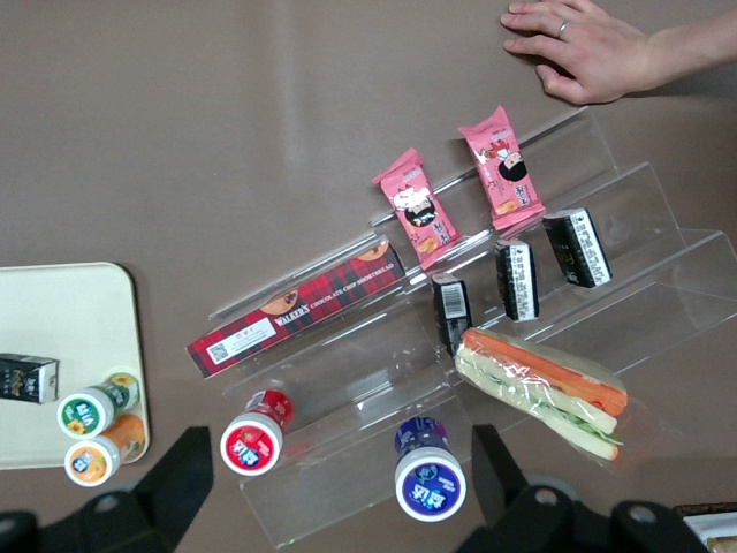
<question>Scanning the image like a line of English text, which would you come to first, the bottle near column 88, row 411 or the sandwich?</question>
<answer>the bottle</answer>
<question>If a torch held at the camera lights two identical objects, which ends up lit more weakly, the bottle near column 88, row 411 or the sandwich?</question>
<answer>the bottle</answer>
<question>From the point of view of a person staring straight into this camera, is the sandwich toward their right or left?</question>
<answer>left</answer>
<question>Someone ordered these by distance from the lens, farthest first: the sandwich, then the bottle near column 88, row 411. Is that wrong or correct?</question>
<answer>wrong</answer>
<question>If the bottle near column 88, row 411 were knocked straight sideways toward the farther of the photo's left and right edges, which edge would it head for, left or right?</question>
<answer>right</answer>
